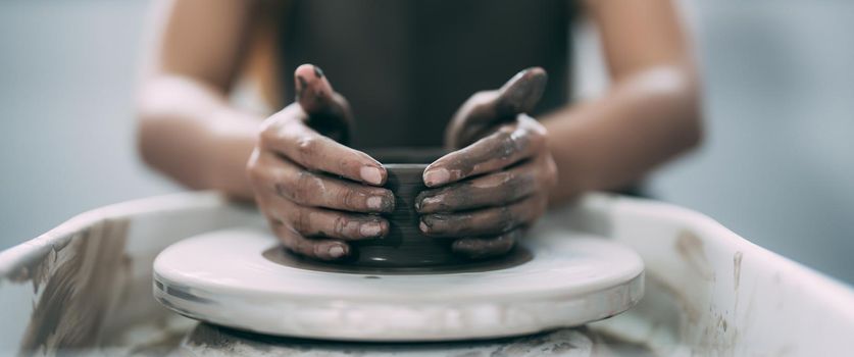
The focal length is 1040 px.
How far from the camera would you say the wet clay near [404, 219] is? 63.0 centimeters.
